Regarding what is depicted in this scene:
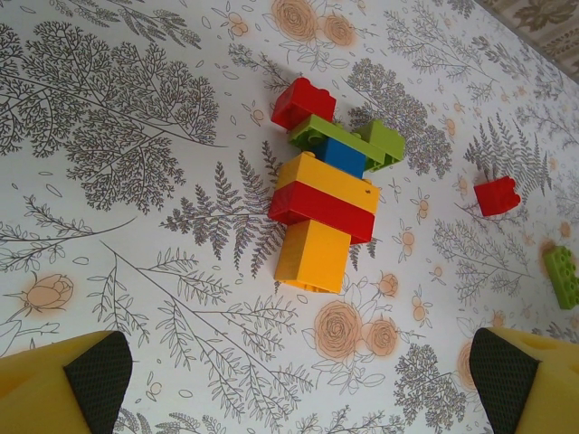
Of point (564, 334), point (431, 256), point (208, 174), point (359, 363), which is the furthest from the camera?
point (564, 334)

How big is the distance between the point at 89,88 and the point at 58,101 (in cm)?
1.8

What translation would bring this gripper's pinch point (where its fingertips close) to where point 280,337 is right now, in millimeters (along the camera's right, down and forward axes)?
(-10, 43, 133)

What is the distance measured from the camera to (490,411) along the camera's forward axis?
86 mm

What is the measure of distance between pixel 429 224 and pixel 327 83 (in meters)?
0.148

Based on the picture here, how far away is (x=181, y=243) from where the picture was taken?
20.7cm

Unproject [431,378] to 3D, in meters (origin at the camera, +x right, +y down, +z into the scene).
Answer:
(0.112, 0.130, 0.282)

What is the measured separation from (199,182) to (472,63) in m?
0.332

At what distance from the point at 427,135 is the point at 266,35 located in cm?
16.9

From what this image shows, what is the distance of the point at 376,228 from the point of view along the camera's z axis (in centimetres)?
27.9

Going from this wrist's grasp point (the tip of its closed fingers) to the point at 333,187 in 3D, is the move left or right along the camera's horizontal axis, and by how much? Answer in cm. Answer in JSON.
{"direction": "right", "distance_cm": 2.4}

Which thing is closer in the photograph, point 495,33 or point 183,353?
point 183,353

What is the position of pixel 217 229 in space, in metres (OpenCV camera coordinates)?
(-0.047, 0.007, 0.219)

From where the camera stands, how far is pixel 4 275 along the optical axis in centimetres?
16.7

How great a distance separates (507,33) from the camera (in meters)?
0.423

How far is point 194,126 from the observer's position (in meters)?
0.222

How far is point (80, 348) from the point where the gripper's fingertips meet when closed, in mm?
52

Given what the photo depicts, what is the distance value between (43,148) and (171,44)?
10.0 cm

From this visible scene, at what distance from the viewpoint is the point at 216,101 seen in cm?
23.2

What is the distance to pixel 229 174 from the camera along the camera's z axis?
228 mm

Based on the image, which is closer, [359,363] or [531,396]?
[531,396]

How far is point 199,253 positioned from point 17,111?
0.119 meters

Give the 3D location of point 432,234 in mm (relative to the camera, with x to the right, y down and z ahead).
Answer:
(123, 15, 308)

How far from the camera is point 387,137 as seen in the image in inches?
10.04

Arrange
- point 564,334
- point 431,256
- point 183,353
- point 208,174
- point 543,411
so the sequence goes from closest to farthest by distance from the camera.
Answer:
point 543,411 → point 183,353 → point 208,174 → point 431,256 → point 564,334

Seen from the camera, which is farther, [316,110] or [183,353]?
[316,110]

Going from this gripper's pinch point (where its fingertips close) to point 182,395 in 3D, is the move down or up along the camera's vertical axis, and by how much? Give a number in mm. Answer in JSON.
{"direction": "down", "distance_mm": 65}
